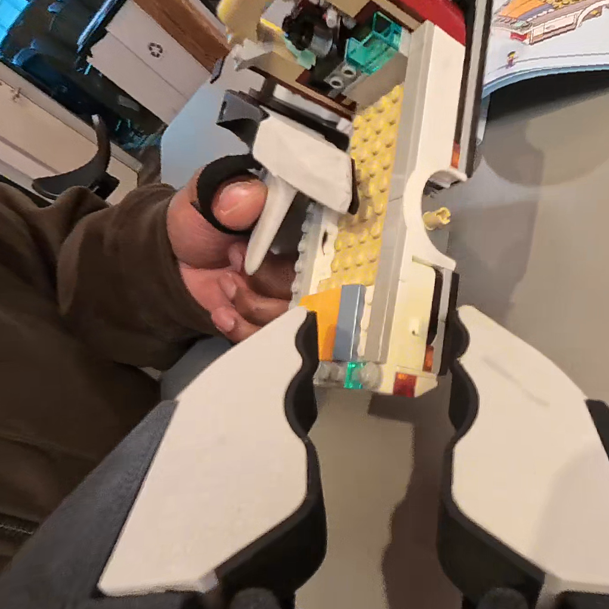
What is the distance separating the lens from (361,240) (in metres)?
0.161

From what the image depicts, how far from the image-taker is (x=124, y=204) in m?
0.351

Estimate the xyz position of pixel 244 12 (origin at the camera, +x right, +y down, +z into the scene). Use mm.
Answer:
(-16, -90, 164)

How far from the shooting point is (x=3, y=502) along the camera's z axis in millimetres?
257

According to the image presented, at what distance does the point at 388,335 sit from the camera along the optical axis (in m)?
0.130

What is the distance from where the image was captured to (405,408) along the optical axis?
8.70 inches

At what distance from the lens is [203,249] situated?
10.53 inches

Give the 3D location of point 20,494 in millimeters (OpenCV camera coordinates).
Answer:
(-138, 98, 264)

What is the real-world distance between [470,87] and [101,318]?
0.295 m

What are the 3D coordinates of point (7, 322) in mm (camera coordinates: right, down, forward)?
(-177, 14, 336)

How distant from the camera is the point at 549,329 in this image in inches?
7.26

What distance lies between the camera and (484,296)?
0.217 meters

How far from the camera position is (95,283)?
35.4cm
